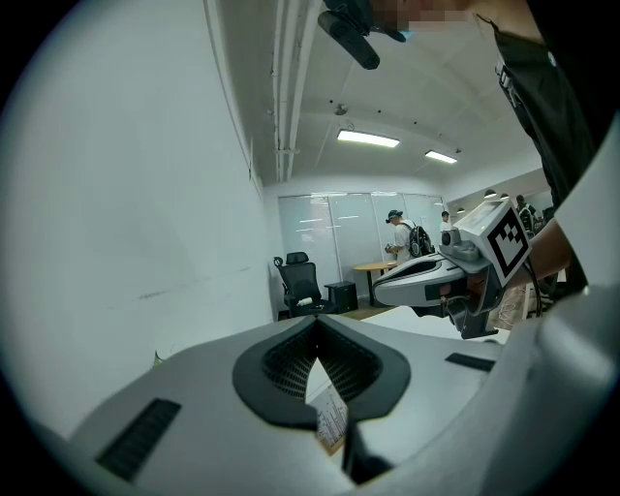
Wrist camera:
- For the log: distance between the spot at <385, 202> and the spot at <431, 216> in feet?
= 5.8
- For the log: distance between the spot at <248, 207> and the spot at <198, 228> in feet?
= 3.1
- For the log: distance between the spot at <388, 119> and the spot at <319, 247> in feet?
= 9.6
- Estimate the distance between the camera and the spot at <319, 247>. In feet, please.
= 9.5
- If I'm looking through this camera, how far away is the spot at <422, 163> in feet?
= 11.2
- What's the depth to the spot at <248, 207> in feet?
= 4.4
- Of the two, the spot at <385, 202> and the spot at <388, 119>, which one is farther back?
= spot at <385, 202>
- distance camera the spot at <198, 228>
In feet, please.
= 1.5
